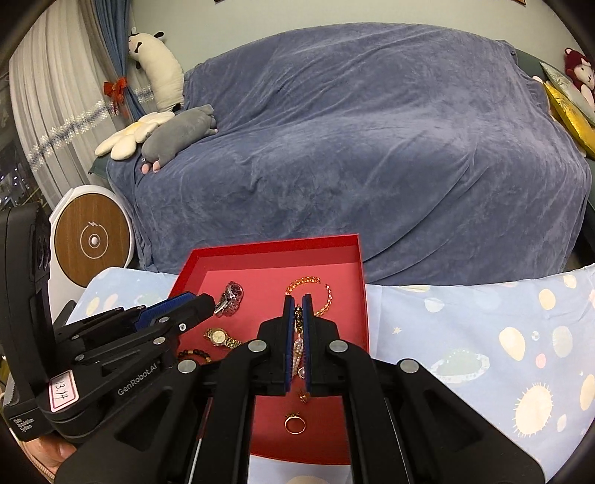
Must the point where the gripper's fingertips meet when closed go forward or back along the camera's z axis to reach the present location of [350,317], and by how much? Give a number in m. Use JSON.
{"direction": "forward", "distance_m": 0.111}

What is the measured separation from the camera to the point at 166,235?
0.96 metres

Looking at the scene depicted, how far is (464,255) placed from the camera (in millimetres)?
578

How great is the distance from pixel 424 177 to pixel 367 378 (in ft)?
2.05

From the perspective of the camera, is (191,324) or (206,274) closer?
(191,324)

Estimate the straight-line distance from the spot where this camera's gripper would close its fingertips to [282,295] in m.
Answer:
0.16

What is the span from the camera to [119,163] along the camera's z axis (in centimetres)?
84.3

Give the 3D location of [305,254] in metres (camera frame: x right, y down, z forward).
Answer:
(0.010, 0.016, 0.294)

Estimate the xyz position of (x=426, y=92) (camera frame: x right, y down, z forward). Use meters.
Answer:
(0.533, -0.616, 0.685)

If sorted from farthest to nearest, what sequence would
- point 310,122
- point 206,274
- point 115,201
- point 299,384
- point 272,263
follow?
point 115,201 → point 310,122 → point 206,274 → point 272,263 → point 299,384

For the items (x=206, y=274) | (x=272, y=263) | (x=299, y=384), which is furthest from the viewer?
(x=206, y=274)

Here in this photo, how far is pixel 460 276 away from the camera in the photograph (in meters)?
0.59

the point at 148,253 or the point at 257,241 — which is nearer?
the point at 257,241

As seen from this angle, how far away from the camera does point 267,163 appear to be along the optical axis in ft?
2.23

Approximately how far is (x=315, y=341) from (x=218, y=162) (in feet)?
2.57

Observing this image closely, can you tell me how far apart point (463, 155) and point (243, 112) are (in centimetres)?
99.5

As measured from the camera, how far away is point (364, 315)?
0.21m

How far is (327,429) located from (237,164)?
74.4cm

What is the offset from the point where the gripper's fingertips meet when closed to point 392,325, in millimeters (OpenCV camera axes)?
(99, 53, 86)

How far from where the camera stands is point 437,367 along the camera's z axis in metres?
0.17

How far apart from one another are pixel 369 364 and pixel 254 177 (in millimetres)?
701

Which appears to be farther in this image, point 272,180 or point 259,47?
point 259,47

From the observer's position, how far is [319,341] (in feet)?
0.29

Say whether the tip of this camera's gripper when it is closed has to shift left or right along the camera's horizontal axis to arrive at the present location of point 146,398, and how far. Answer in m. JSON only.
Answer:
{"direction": "left", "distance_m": 0.048}

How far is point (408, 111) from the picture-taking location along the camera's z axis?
68.9 centimetres

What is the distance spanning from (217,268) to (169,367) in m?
0.26

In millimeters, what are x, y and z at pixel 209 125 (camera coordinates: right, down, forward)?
(-465, -611, 1031)
